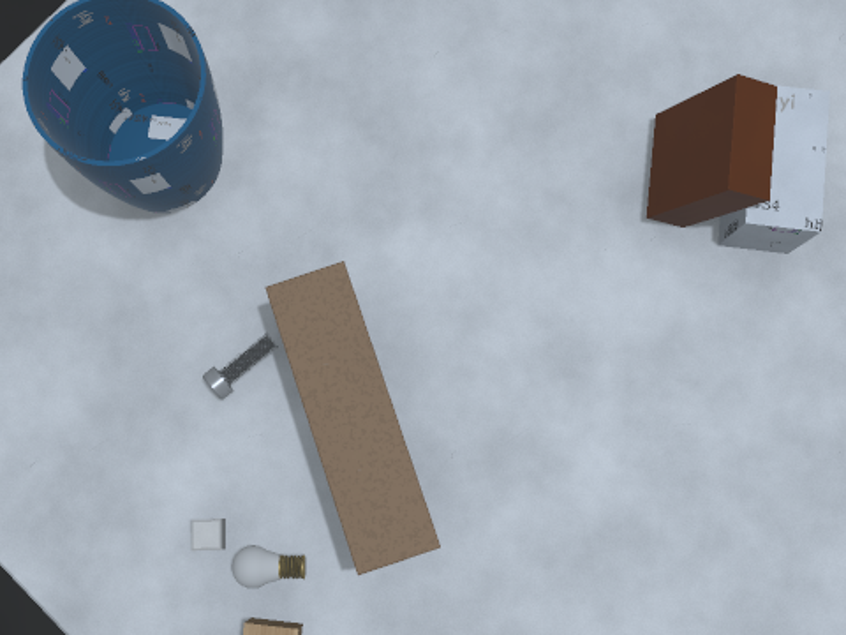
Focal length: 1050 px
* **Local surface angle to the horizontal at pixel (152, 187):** 86°
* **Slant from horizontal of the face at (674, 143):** 68°
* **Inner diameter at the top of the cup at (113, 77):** 8.9 cm
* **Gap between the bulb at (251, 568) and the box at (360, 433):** 2.8 cm
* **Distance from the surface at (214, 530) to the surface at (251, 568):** 3.1 cm
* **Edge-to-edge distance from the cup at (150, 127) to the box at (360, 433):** 7.6 cm
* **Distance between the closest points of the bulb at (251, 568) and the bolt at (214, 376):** 8.5 cm
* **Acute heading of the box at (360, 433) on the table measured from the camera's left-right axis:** 71°
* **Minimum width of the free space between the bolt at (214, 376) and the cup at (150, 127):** 9.1 cm
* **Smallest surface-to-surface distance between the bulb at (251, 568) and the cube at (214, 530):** 0.8 cm
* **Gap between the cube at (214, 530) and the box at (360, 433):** 6.6 cm
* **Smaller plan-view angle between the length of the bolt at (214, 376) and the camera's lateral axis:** 40°
